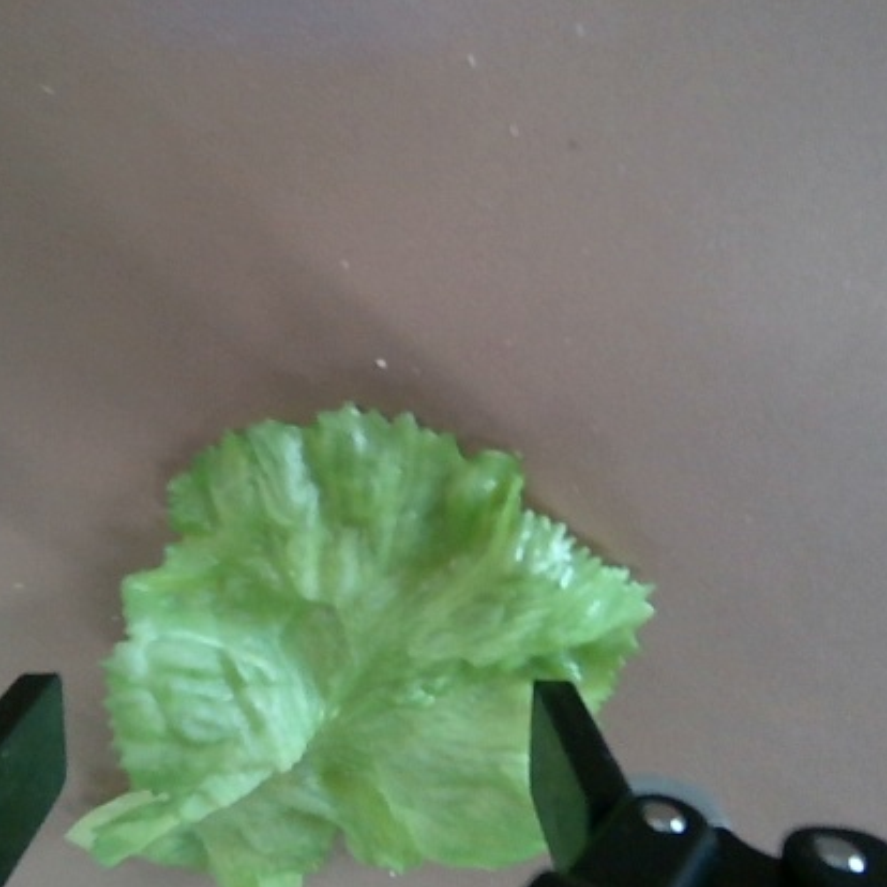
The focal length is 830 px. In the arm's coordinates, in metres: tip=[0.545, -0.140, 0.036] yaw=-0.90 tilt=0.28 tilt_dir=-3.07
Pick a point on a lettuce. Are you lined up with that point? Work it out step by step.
Lettuce: at (346, 628)
Where the gripper would land: (330, 617)
Gap right in the image ≈ 0.004 m
Gap up in the image ≈ -0.003 m
Image right, in the arm's axes = (cos(yaw), sin(yaw)) = (cos(-0.90), sin(-0.90)) = (0.622, -0.783)
Image up, in the arm's axes = (-sin(yaw), cos(yaw)) = (0.783, 0.622)
Move = gap right × image right + gap up × image up = 0.004 × (0.622, -0.783) + (-0.003) × (0.783, 0.622) = (0.000, -0.005) m
New position = tip + move = (0.545, -0.140) + (0.000, -0.005) = (0.545, -0.145) m
Length of the move = √(0.000² + (-0.005)²) = 0.005 m
Lined up (within 0.02 m)? 0.005 < 0.02, so yes
